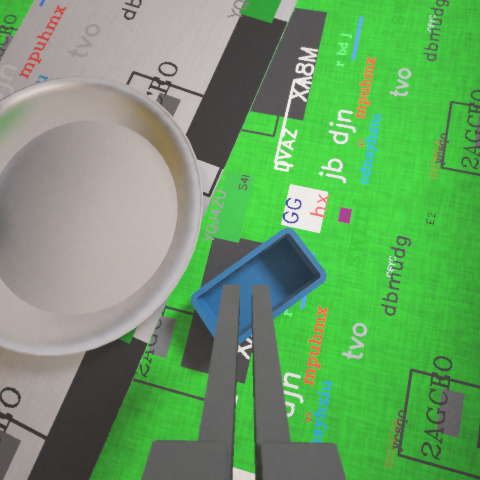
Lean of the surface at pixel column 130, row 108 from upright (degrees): 55°
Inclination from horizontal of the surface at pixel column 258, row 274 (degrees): 0°
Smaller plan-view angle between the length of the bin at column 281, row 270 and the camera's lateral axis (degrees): 35°
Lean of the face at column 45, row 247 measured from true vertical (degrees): 90°
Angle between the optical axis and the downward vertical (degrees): 9°
